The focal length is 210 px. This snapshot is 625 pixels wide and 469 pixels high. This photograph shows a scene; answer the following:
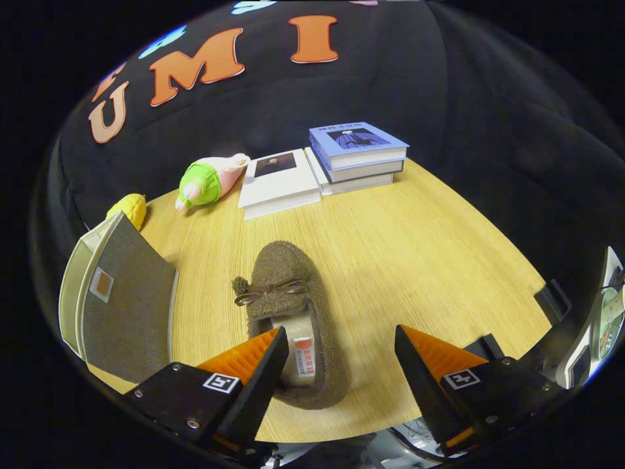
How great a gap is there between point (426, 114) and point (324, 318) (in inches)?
34.16

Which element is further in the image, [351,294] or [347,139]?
[347,139]

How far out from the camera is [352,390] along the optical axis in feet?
0.522

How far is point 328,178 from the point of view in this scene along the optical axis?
1.358 feet

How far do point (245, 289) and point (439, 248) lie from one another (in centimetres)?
27.3

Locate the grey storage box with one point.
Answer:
[120,306]

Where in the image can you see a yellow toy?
(129, 208)

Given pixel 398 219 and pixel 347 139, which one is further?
pixel 347 139

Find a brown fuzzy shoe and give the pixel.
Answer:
(289, 306)

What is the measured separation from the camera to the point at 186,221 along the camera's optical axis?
46.1 cm

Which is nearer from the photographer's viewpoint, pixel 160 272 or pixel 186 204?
pixel 160 272

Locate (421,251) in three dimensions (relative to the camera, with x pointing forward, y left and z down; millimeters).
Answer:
(283, -159, 27)

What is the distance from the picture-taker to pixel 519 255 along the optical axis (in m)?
0.231

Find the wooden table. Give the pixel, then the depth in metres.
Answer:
[425, 260], 0.269 metres

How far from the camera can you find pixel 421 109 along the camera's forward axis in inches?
23.71

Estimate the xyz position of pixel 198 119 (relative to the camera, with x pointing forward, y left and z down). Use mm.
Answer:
(540, 398, -441)

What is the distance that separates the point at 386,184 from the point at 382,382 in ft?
1.350

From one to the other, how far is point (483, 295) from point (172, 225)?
0.650 metres

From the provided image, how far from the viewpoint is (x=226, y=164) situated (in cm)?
42.7

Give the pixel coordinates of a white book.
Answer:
[277, 184]

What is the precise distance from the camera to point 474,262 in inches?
9.73

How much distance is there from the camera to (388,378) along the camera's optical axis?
0.535 ft
